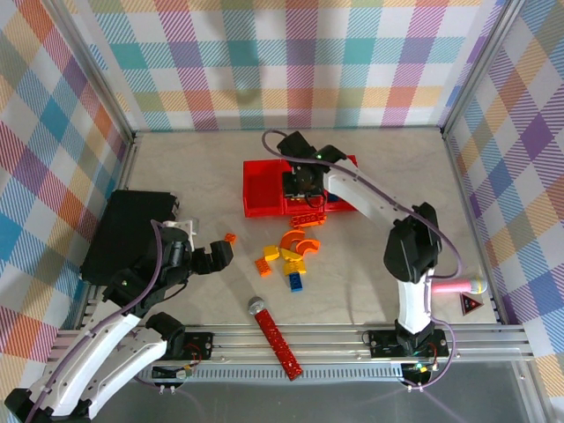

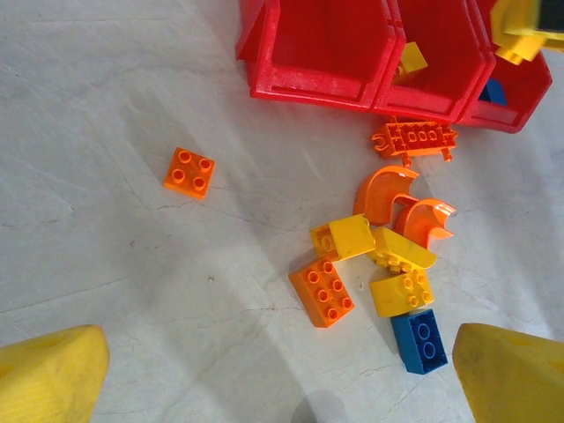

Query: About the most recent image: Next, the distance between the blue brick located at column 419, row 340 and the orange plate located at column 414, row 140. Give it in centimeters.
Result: The 3D distance between the blue brick located at column 419, row 340 and the orange plate located at column 414, row 140 comes to 19.5 cm.
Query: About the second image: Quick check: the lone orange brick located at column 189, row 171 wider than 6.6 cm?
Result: No.
